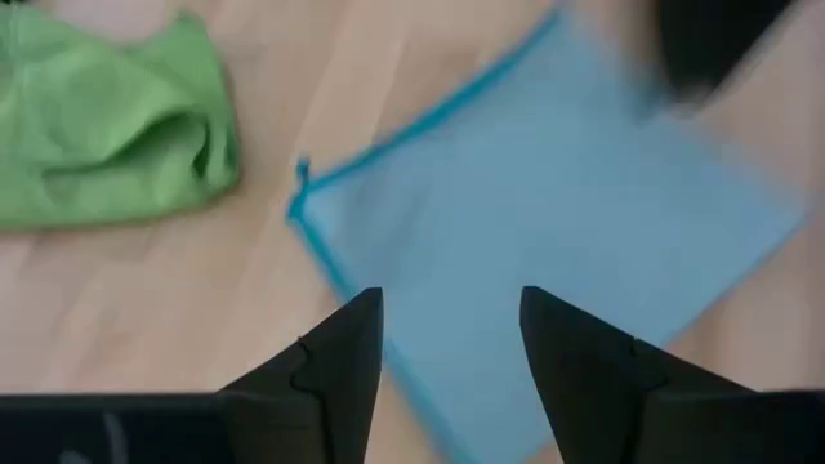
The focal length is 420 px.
> Guess how far the cloth near column 119, row 146 is from the lens. Use m. Digits only.
0.231
> Report fingertip-to-light blue towel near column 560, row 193 range. Use m. Digits only.
0.142
> Is the cloth near column 119, row 146 left or right of the gripper, and by how much? Use m. Digits only. Count left as positive.
0.177
> For the tool to point directly at the cloth near column 119, row 146, does it move up or down in the camera picture?
up
